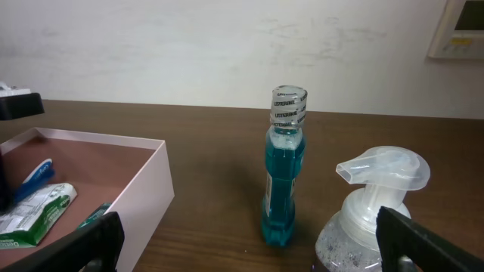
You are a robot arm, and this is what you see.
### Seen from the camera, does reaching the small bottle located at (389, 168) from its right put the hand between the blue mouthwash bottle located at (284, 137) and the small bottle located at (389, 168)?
No

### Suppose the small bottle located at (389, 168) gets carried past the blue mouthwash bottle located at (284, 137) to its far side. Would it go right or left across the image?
Left

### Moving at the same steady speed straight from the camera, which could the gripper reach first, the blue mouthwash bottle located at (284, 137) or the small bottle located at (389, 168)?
The small bottle

